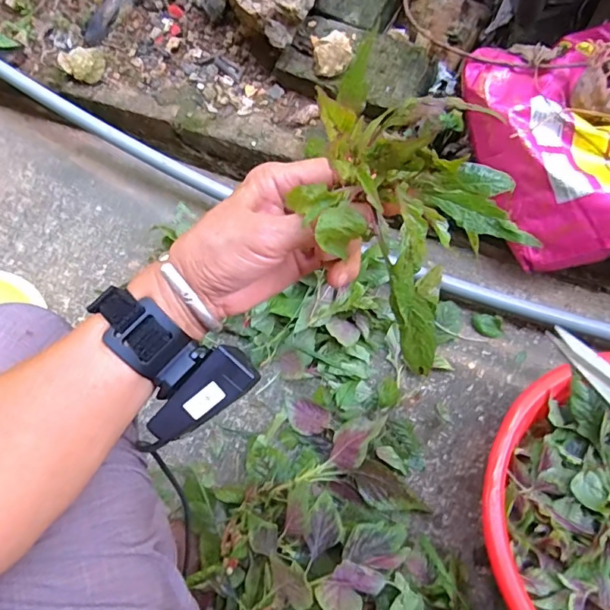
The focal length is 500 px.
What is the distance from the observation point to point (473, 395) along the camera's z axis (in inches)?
26.44

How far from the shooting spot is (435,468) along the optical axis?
0.64 meters

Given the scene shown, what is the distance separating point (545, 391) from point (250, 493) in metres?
0.34

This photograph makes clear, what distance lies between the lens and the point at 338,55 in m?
0.74

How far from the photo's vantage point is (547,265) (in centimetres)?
65.7

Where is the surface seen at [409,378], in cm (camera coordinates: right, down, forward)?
(14.1, 10.0, 68.3)

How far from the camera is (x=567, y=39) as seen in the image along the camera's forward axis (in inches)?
26.85

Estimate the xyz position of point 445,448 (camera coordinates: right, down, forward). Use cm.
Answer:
(18.0, 18.3, 64.6)

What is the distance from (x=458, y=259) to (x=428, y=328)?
0.52 metres

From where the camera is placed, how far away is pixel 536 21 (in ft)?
2.44

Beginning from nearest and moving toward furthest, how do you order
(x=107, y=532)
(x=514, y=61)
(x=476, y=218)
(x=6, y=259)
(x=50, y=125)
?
(x=476, y=218) → (x=107, y=532) → (x=514, y=61) → (x=6, y=259) → (x=50, y=125)

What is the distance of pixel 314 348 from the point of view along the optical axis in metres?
0.69

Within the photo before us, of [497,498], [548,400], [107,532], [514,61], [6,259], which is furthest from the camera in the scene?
[6,259]

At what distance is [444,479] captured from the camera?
630mm

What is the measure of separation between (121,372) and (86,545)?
0.391 ft

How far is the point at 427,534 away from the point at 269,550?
198 millimetres

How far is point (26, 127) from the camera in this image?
94.0 centimetres

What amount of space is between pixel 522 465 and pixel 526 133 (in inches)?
15.26

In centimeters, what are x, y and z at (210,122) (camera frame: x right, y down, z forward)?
(-15.0, -29.0, 80.3)

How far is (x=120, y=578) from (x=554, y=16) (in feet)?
2.85

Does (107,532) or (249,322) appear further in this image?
(249,322)

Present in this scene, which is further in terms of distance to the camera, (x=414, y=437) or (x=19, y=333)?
(x=414, y=437)

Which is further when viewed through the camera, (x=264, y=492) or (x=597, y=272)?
(x=597, y=272)
